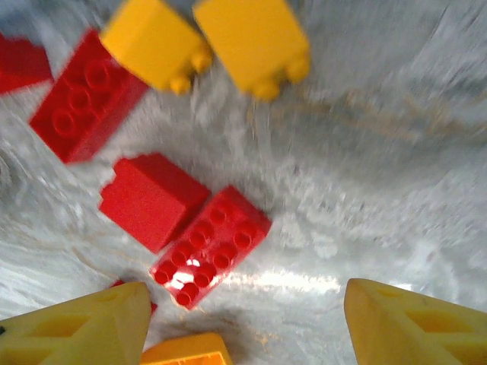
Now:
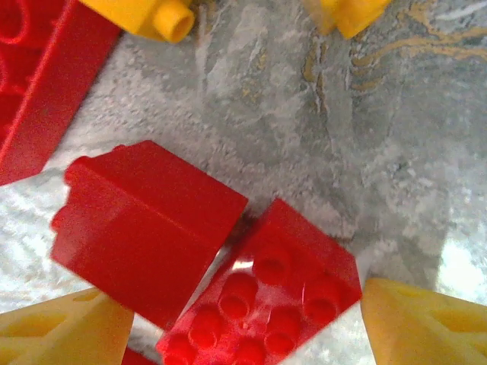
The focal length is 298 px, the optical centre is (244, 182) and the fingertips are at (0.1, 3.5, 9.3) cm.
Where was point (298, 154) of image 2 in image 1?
[242, 160]
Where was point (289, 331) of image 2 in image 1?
[226, 254]
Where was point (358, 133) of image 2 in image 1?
[273, 150]
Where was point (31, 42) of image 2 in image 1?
[107, 90]
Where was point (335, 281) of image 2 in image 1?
[252, 226]
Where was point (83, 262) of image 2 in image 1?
[117, 215]
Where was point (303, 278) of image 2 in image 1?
[236, 225]
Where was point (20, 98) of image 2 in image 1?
[95, 118]
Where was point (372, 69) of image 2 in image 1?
[280, 118]
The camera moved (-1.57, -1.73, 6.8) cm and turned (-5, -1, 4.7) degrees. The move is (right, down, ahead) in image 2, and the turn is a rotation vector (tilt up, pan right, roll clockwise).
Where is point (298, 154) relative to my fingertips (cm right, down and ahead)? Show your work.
In image 1: (242, 160)
Lens distortion: small
Without the rotation = (242, 160) rotated by (5, 1, -4.7) degrees = (244, 134)
Shift in x = 244 − 298 = -54 px
Pixels from centre = 244 − 244 = 0 px
Depth = (focal length × move right − pixels from centre × move ahead) ÷ shift = (298 × (-1.57) − 0 × 6.8) ÷ (-54) = (-467.86 − 0) ÷ (-54) = -467.86 ÷ (-54) = 8.7 cm
Right of the camera = (x − centre x) × depth ÷ focal length = (298 − 244) × 8.7 ÷ 298 = 1.6 cm
Down from the camera = (y − centre y) × depth ÷ focal length = (154 − 182) × 8.7 ÷ 298 = -0.8 cm
Offset = (right, down, depth) − fingertips = (1.6, -0.8, 8.7) − (0.1, 3.5, 9.3) = (1.5, -4.3, -0.6) cm
Would closing now pinch that exact spot? no
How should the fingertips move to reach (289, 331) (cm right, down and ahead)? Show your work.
In image 1: (226, 254)
Lens distortion: small
Without the rotation = (226, 254) rotated by (5, 1, -4.7) degrees = (236, 228)
Shift in y = 228 − 331 = -103 px
Pixels from centre = 228 − 182 = 46 px
Depth = (focal length × move down − pixels from centre × move ahead) ÷ shift = (298 × (-1.73) − 46 × 6.8) ÷ (-103) = (-515.54 − 312.8) ÷ (-103) = -828.34 ÷ (-103) = 8.0 cm
Right of the camera = (x − centre x) × depth ÷ focal length = (289 − 244) × 8.0 ÷ 298 = 1.2 cm
Down from the camera = (y − centre y) × depth ÷ focal length = (331 − 182) × 8.0 ÷ 298 = 4.0 cm
Offset = (right, down, depth) − fingertips = (1.2, 4.0, 8.0) − (0.1, 3.5, 9.3) = (1.1, 0.5, -1.3) cm
Would closing now pinch that exact spot? yes
